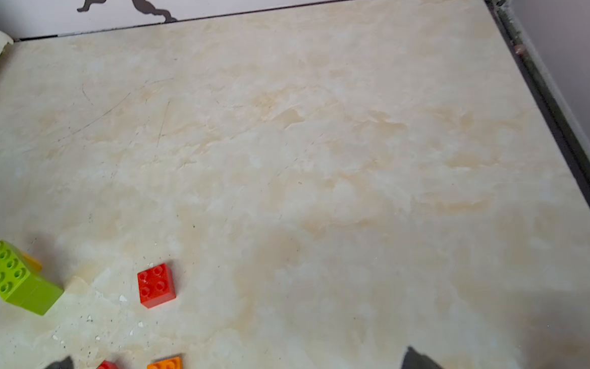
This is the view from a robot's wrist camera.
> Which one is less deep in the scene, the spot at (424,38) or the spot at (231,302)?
The spot at (231,302)
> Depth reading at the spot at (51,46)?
58.0 cm
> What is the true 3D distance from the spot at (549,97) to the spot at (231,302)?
49.4 cm
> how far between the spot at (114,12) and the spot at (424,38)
55.3 cm
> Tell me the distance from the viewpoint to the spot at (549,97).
52.4 cm
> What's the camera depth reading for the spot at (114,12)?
61.3 cm
